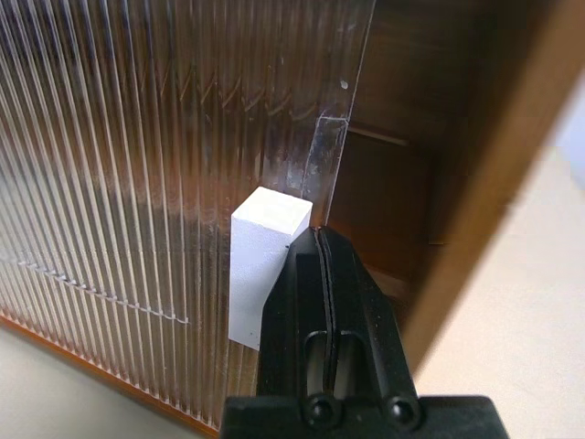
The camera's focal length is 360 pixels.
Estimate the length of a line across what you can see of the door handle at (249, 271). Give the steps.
Actual span ≈ 4.4 cm
Edge pixels: (228, 323), (281, 193)
Span in pixels = sqrt((281 - 228)^2 + (323 - 193)^2) = 140 px
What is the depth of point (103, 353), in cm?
18.2
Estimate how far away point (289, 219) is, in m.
0.096
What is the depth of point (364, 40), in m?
0.078
